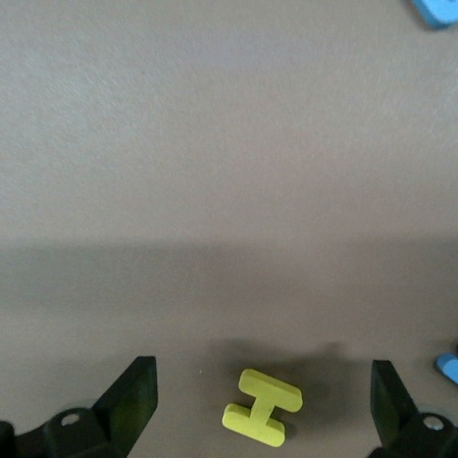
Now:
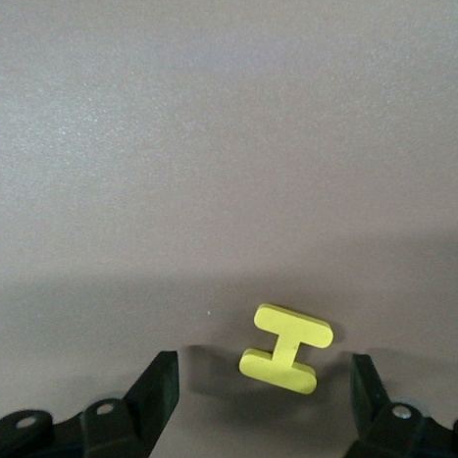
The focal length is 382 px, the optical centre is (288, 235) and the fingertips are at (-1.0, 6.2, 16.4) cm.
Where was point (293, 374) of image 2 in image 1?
[266, 430]
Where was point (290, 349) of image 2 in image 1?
[266, 411]
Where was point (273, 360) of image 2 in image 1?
[251, 418]
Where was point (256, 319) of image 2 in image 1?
[240, 384]
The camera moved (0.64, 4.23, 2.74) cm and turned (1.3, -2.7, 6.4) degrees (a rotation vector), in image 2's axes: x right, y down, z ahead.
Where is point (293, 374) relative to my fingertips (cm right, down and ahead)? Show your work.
Match in image 1: (266, 430)
Lens distortion: small
With the camera's turn undone = (266, 430) rotated by (-1.3, 2.7, -6.4) degrees = (306, 441)
Disparity in y = 441 - 374 = 67 px
Pixels from centre = 441 - 235 = 206 px
Depth = (focal length · move down - pixels from centre · move ahead) / disparity = (382 · 4.23 - 206 · 2.74) / 67 = (1615.86 - 564.44) / 67 = 1051.42 / 67 = 15.7 cm
Right of the camera = (x - centre x) · depth / focal length = (293 - 288) · 15.7 / 382 = 0.2 cm
Down from the camera = (y - centre y) · depth / focal length = (374 - 235) · 15.7 / 382 = 5.7 cm
Offset = (right, down, depth) - fingertips = (0.2, 5.7, 15.7) - (-1.0, 6.2, 16.4) = (1.2, -0.5, -0.7) cm
Would the fingertips close on that exact spot? yes
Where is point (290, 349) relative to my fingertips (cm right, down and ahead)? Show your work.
Match in image 1: (266, 411)
Lens distortion: small
With the camera's turn undone = (266, 411) rotated by (-1.3, 2.7, -6.4) degrees = (304, 422)
Disparity in y = 422 - 349 = 73 px
Pixels from centre = 422 - 235 = 187 px
Depth = (focal length · move down - pixels from centre · move ahead) / disparity = (382 · 4.23 - 187 · 2.74) / 73 = (1615.86 - 512.38) / 73 = 1103.48 / 73 = 15.1 cm
Right of the camera = (x - centre x) · depth / focal length = (290 - 288) · 15.1 / 382 = 0.1 cm
Down from the camera = (y - centre y) · depth / focal length = (349 - 235) · 15.1 / 382 = 4.5 cm
Offset = (right, down, depth) - fingertips = (0.1, 4.5, 15.1) - (-1.0, 6.2, 16.4) = (1.1, -1.7, -1.3) cm
Would the fingertips close on that exact spot? maybe
